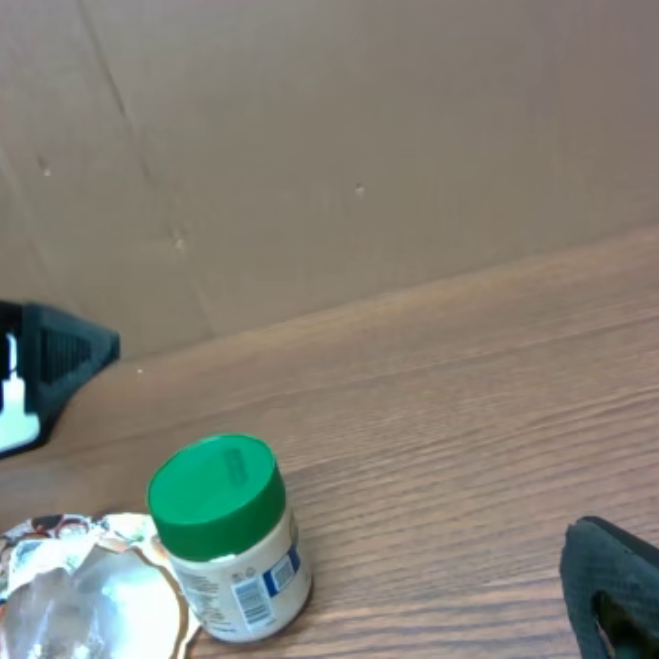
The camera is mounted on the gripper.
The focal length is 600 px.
Picture a shutter sliding up over the image from the bottom. Which gets covered first: the green Knorr lid at x=218, y=487 or the barcode at x=251, y=594?
the barcode
A graduated filter darkens the photo progressively toward its bottom edge. Which of the barcode at x=251, y=594 or the green Knorr lid at x=218, y=487 gets darkened more?
the barcode
